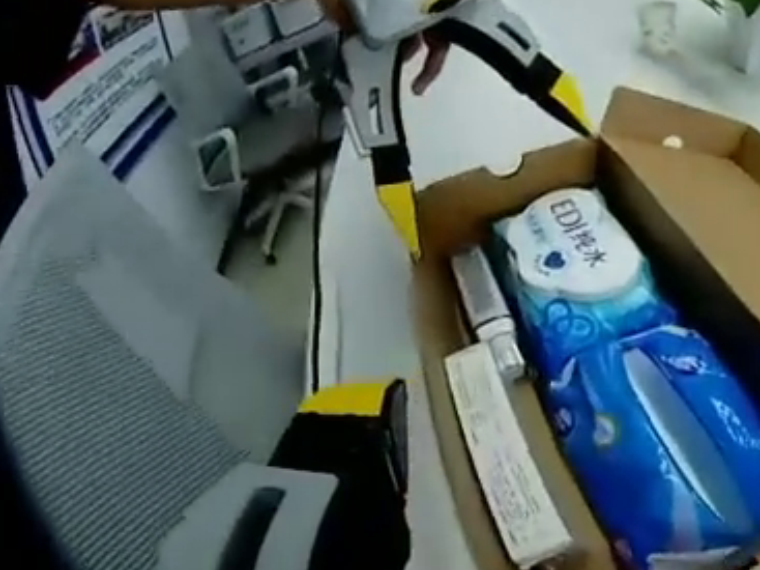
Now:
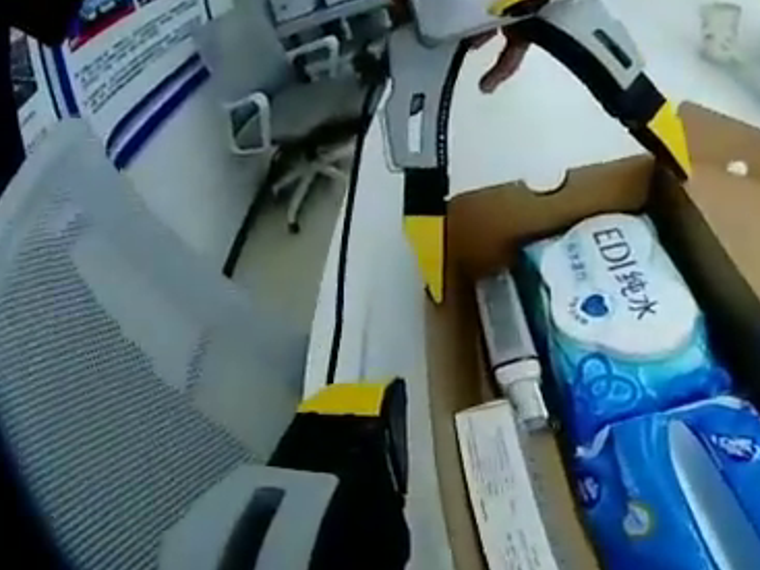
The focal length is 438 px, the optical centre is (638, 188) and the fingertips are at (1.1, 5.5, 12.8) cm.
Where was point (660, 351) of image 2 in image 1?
[611, 290]
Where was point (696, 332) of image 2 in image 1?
[642, 274]
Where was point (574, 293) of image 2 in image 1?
[537, 251]
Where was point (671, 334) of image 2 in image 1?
[620, 276]
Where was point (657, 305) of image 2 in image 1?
[606, 255]
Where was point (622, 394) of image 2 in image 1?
[582, 330]
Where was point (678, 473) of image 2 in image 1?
[634, 387]
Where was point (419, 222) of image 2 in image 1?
[390, 190]
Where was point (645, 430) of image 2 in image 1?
[602, 352]
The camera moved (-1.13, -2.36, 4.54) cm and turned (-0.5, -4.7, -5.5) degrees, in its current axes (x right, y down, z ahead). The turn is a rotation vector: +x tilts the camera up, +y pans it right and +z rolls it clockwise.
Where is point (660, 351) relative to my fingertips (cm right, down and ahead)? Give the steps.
Same point in image 1: (611, 290)
Lens distortion: too large to triangulate
Depth ~ 20.2 cm
Right of the camera ~ 1.1 cm
Down from the camera ~ 7.9 cm
Offset = (right, down, depth) - fingertips = (1.1, 7.9, 20.2) - (1.1, 5.5, 12.8) = (0.0, 2.4, 7.4) cm
Is that point where the fingertips would close? no
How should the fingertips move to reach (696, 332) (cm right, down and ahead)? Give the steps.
Same point in image 1: (642, 274)
Lens distortion: too large to triangulate
Depth ~ 21.3 cm
Right of the camera ~ 3.0 cm
Down from the camera ~ 7.3 cm
Offset = (right, down, depth) - fingertips = (3.0, 7.3, 21.3) - (1.1, 5.5, 12.8) = (1.9, 1.8, 8.5) cm
Is that point where the fingertips would close? no
